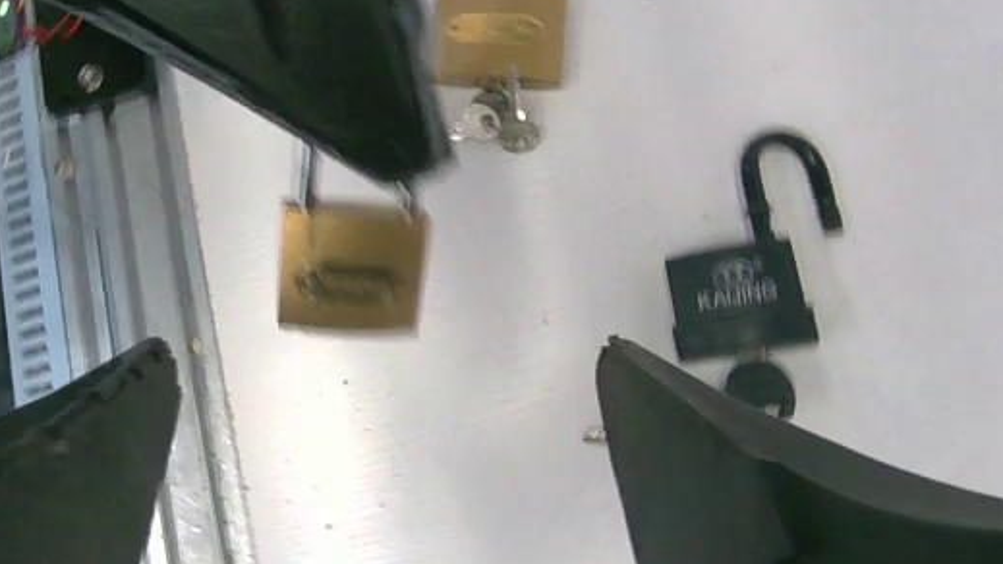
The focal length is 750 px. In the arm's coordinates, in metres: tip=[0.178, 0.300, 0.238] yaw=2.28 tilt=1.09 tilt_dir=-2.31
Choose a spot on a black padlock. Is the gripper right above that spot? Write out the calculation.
Black padlock: at (739, 304)
Where the gripper would land: (499, 389)
Error right in the picture: about 0.105 m
Error up in the picture: about 0.035 m
Picture right, in the arm's axes = (cos(yaw), sin(yaw)) = (cos(2.28), sin(2.28)) = (-0.651, 0.759)
Picture up, in the arm's axes = (-sin(yaw), cos(yaw)) = (-0.759, -0.651)
Move = error right * picture right + error up * picture up = 0.105 * (-0.651, 0.759) + 0.035 * (-0.759, -0.651) = (-0.095, 0.057) m
New position = tip + move = (0.178, 0.300) + (-0.095, 0.057) = (0.083, 0.357) m
Distance to move = sqrt((-0.095)^2 + 0.057^2) = 0.111 m
Lined up (within 0.02 m)? 0.111 >= 0.02, so no
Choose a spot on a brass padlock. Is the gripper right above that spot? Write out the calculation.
Brass padlock: at (352, 255)
Where the gripper would land: (499, 389)
Error right in the picture: about -0.007 m
Error up in the picture: about 0.019 m
Picture right, in the arm's axes = (cos(yaw), sin(yaw)) = (cos(2.28), sin(2.28)) = (-0.651, 0.759)
Picture up, in the arm's axes = (-sin(yaw), cos(yaw)) = (-0.759, -0.651)
Move = error right * picture right + error up * picture up = -0.007 * (-0.651, 0.759) + 0.019 * (-0.759, -0.651) = (-0.010, -0.018) m
New position = tip + move = (0.178, 0.300) + (-0.010, -0.018) = (0.168, 0.282) m
Distance to move = sqrt((-0.010)^2 + (-0.018)^2) = 0.021 m
Lined up (within 0.02 m)? 0.021 >= 0.02, so no
